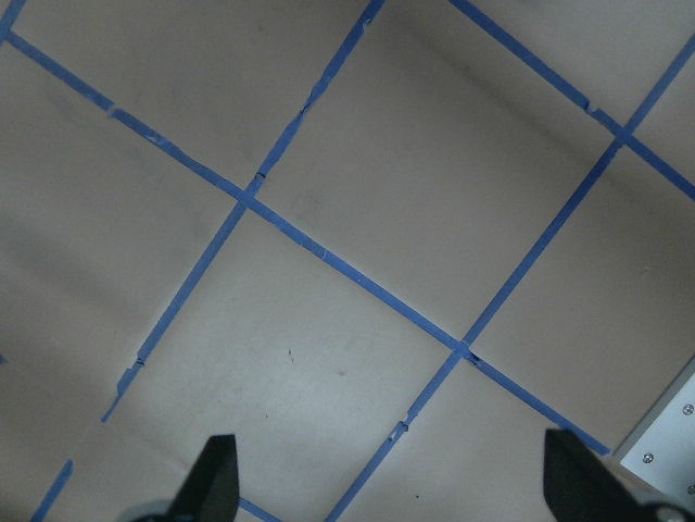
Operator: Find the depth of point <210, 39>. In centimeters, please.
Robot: Roughly 42.0 cm from the viewpoint.
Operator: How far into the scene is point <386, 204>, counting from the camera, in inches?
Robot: Roughly 17.7 in from the viewpoint.
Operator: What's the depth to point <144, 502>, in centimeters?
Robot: 49.0 cm, roughly.
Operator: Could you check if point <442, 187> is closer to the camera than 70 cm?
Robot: yes
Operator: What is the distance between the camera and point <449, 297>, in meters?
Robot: It's roughly 0.465 m from the lens.
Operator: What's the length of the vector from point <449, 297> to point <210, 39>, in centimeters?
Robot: I'd say 30.4 cm.
